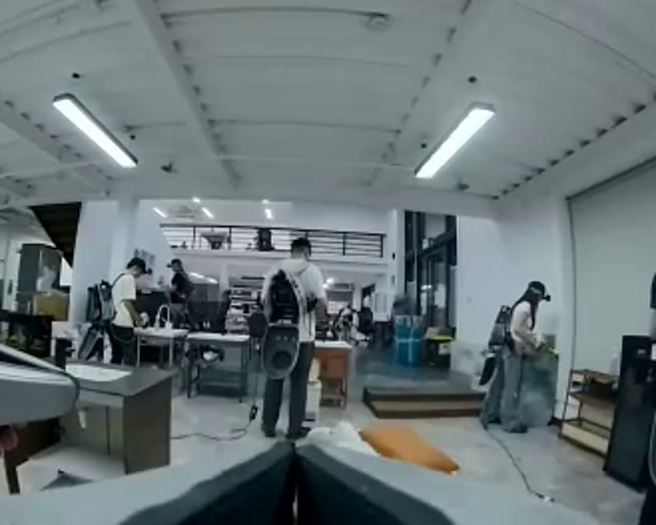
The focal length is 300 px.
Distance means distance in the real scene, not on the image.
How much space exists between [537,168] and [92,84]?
15.410ft

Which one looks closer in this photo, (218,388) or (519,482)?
(519,482)

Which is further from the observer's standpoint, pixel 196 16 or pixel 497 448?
pixel 497 448

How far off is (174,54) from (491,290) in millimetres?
4795

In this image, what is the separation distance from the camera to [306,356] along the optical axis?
2.546 m

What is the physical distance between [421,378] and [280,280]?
293.2cm

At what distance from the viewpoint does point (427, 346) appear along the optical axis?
17.263ft

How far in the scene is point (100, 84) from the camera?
1.977 metres

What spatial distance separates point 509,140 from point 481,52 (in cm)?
132.0

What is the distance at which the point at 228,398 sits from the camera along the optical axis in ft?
11.006

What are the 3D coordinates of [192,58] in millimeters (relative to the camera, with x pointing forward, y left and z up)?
(1917, 963, 1547)

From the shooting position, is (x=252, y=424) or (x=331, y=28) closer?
(x=331, y=28)

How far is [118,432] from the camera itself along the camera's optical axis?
4.117 feet

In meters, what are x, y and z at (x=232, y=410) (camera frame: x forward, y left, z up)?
(2.964, 1.033, -1.622)

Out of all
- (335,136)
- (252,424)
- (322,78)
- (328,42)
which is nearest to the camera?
(328,42)

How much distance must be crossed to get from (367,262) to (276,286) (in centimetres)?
302.7

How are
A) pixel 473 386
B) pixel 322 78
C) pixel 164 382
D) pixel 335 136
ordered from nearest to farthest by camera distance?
1. pixel 164 382
2. pixel 322 78
3. pixel 335 136
4. pixel 473 386

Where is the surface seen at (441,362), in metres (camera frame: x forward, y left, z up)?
(5.074, -2.042, -1.727)

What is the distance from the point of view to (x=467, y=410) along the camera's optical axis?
326.7 cm

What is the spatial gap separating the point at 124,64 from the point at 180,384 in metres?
3.588

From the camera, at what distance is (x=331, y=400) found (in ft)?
11.525

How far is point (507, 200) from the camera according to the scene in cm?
409.0

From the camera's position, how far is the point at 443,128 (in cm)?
280.9
